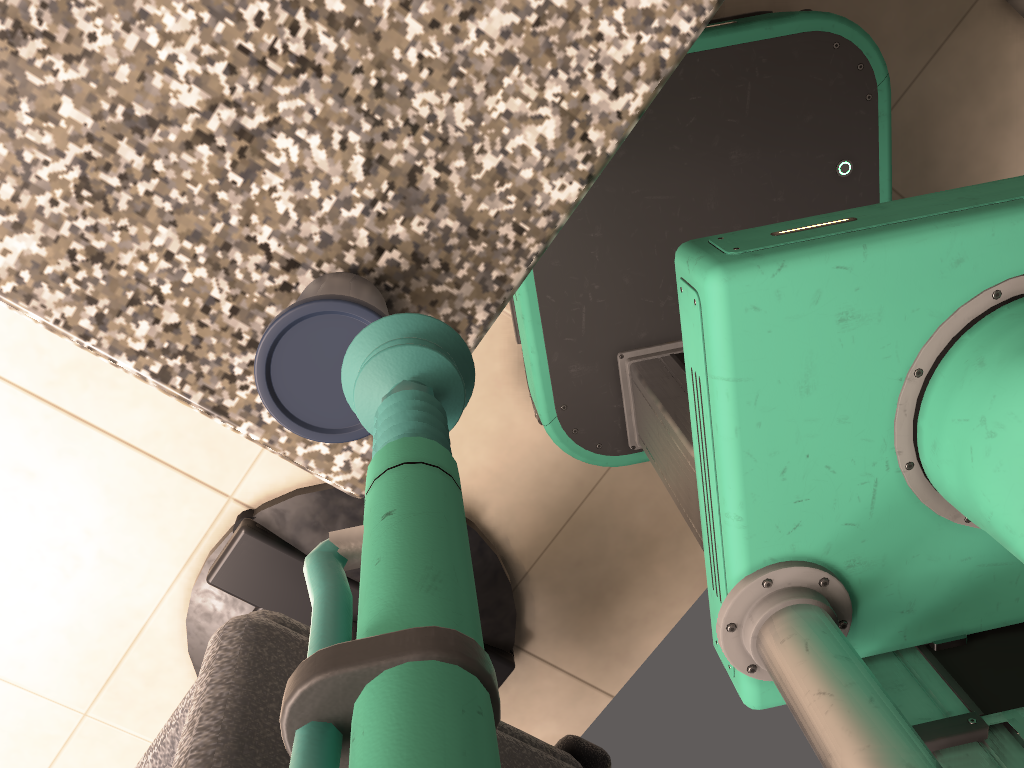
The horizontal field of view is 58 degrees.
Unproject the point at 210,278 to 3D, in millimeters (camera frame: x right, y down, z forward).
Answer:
(-156, -54, 480)

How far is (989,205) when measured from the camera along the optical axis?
0.54 meters

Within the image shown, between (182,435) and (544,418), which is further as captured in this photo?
(182,435)

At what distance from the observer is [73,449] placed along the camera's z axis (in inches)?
56.83

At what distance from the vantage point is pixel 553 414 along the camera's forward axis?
1236 mm

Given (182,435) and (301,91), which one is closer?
(301,91)

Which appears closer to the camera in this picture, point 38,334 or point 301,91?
point 301,91

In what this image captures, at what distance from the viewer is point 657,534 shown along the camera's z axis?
1.63 meters

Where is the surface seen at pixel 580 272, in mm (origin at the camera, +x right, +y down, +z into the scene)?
(86, -140, 1169)

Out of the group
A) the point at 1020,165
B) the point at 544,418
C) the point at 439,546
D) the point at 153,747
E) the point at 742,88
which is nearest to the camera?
the point at 439,546

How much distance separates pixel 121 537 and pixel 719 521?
3.931 feet

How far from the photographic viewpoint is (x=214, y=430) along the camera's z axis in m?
1.46

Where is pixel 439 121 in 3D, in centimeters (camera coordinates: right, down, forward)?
(-3.6, -13.1, 46.6)

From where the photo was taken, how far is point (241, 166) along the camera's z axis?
1.515 ft

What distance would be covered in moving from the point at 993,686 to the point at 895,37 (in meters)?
1.08

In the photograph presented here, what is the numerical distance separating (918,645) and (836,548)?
0.11 m

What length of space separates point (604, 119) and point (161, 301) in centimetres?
24.7

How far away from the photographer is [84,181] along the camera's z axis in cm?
45.5

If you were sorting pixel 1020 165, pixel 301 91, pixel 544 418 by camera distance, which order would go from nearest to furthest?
pixel 301 91 < pixel 544 418 < pixel 1020 165

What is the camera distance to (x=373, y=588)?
0.13 meters

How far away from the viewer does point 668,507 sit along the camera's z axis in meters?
1.61

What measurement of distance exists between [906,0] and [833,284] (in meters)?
1.04

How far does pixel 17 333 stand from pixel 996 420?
4.329ft
